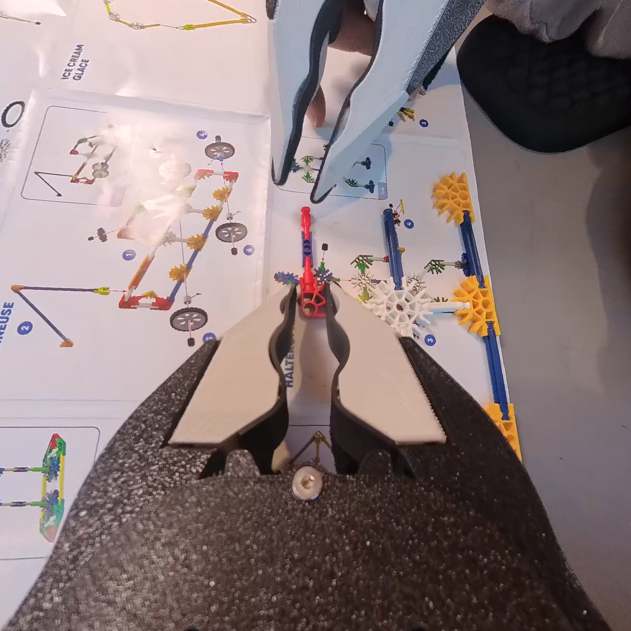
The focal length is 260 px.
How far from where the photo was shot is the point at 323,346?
149 millimetres

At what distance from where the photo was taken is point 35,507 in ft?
0.381

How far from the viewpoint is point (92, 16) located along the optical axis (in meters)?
0.182

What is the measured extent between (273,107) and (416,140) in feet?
0.373

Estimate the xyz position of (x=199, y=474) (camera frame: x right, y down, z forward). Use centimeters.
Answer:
(-2.5, 3.4, 5.7)

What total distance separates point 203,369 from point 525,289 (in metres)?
0.197

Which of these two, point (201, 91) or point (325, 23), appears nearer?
point (325, 23)

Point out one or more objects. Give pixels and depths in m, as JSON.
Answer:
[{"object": "red rod", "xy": [306, 222], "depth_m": 0.160}, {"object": "white snowflake connector", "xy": [397, 304], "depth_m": 0.160}, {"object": "printed instruction sheet", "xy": [136, 358], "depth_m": 0.136}, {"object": "dark cushion", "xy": [546, 85], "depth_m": 0.192}, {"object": "purple clip", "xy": [306, 245], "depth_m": 0.160}, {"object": "red corner connector", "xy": [312, 302], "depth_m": 0.148}]

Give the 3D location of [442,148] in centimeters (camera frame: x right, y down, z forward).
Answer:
(9.2, -12.2, 19.3)

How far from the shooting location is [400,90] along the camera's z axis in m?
0.120

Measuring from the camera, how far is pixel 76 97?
16.7 centimetres

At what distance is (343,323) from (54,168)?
7.61 inches

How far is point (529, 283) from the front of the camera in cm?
17.3

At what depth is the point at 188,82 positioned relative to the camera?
180 mm

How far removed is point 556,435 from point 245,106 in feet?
0.927

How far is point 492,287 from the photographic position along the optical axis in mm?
169
